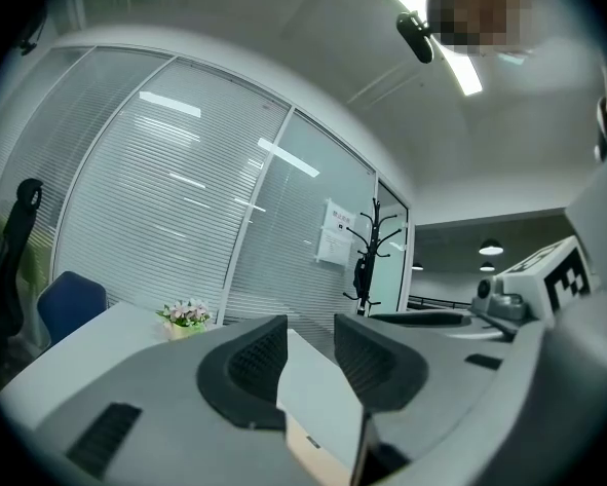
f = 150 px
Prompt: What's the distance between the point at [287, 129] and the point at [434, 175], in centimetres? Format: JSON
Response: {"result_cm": 231.2}

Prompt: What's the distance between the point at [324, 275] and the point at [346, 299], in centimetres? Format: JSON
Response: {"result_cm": 32.5}

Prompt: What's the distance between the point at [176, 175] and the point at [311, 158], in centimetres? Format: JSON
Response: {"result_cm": 92.1}

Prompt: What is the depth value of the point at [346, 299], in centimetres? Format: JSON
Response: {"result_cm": 121.6}

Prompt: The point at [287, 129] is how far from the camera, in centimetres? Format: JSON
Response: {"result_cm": 100.3}

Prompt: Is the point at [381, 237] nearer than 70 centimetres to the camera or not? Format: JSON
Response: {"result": false}

